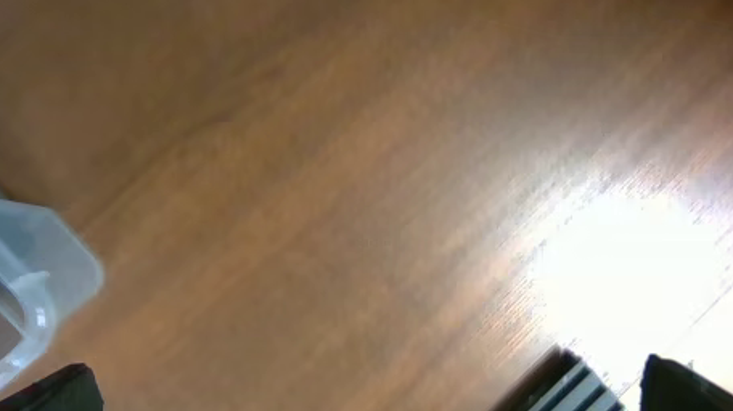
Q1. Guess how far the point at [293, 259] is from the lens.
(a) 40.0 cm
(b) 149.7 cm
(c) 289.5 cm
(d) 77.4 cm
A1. a

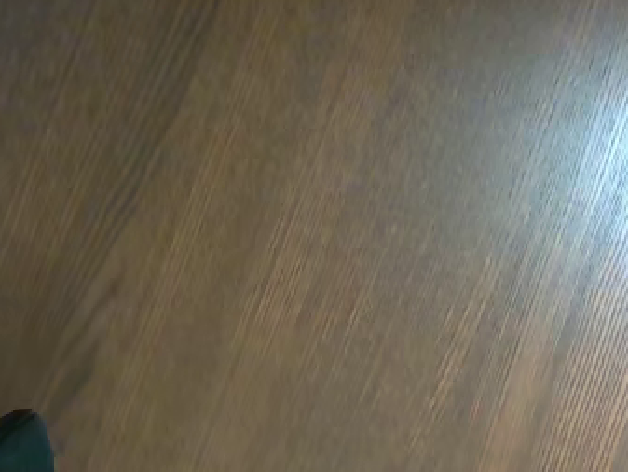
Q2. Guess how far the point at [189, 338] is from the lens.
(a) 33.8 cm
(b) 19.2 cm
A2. a

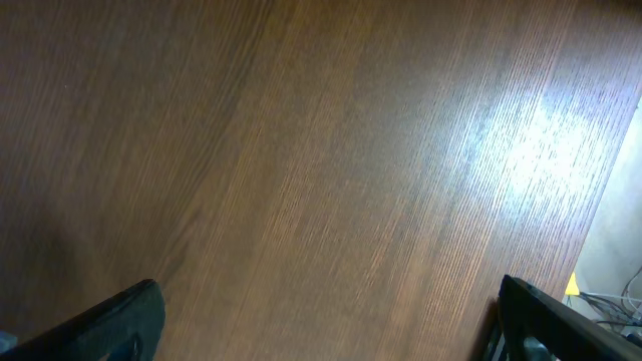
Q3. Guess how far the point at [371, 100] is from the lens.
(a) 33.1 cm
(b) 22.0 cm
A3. a

